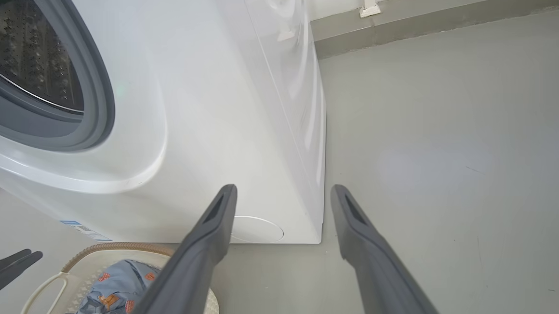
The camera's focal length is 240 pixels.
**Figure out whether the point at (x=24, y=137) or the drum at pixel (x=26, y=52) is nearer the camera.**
The point at (x=24, y=137).

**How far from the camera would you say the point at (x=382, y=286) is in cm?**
6.3 centimetres.

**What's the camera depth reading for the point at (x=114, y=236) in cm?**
50.4 centimetres.

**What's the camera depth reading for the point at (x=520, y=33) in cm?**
59.4 centimetres.

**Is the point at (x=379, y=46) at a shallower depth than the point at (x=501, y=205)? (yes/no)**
No.

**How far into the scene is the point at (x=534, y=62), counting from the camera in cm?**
51.8 centimetres.

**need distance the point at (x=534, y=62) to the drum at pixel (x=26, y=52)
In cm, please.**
107.2 centimetres.

